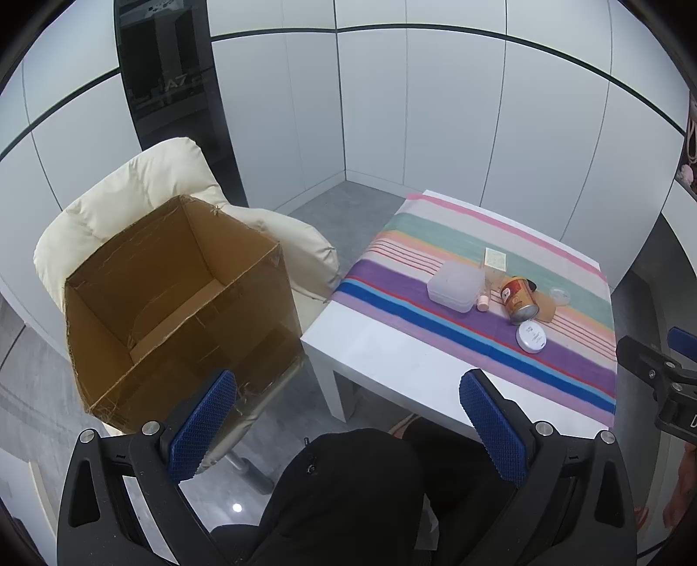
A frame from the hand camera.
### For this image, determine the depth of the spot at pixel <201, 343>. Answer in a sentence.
The depth of the spot at pixel <201, 343> is 0.231m.

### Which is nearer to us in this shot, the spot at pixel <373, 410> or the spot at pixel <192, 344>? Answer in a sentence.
Between the spot at pixel <373, 410> and the spot at pixel <192, 344>, the one more in the foreground is the spot at pixel <192, 344>.

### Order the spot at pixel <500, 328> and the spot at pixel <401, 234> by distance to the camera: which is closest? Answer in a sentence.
Looking at the spot at pixel <500, 328> and the spot at pixel <401, 234>, the camera sits closer to the spot at pixel <500, 328>.

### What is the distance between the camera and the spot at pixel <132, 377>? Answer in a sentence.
In camera coordinates, the spot at pixel <132, 377> has a depth of 0.172m.

